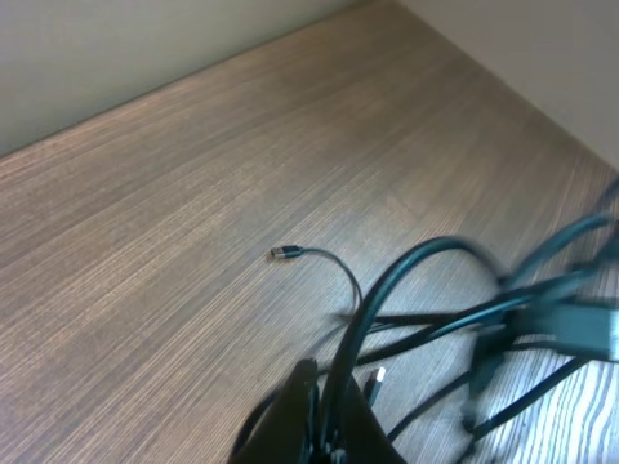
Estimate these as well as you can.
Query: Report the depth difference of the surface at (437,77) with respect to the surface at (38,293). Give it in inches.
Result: 15.9 inches.
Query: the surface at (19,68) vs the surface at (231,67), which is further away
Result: The surface at (231,67).
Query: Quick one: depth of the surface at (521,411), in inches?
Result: 17.0 inches.
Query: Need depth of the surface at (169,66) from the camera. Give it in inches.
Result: 19.8 inches.
